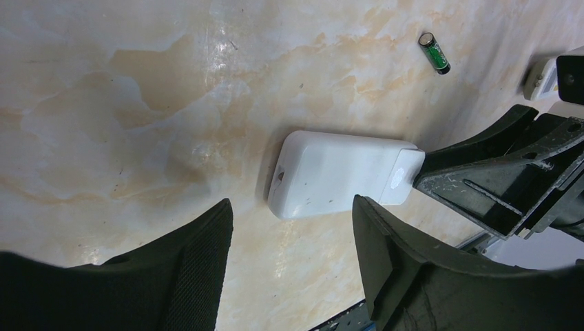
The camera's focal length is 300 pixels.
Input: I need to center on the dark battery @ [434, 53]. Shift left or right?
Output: right
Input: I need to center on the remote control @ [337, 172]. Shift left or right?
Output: right
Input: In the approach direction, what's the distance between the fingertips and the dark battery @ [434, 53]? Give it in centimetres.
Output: 11.5
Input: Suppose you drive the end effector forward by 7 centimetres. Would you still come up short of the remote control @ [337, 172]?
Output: no
